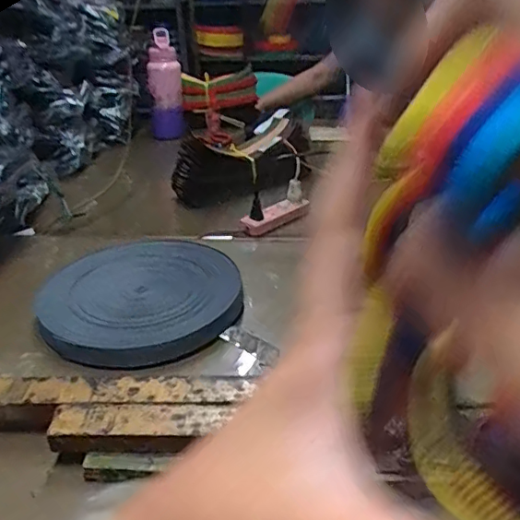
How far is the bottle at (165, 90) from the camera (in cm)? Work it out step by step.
Opposite edges: (161, 27), (167, 140)
Actual size ≈ 29.2 cm
Size in the image = sqrt((167 - 161)^2 + (140 - 27)^2) = 113 px
Focal length ≈ 540 px
Distance from the camera = focal length * actual size / size in the image = 540 * 29.2 / 113 = 139.5 cm
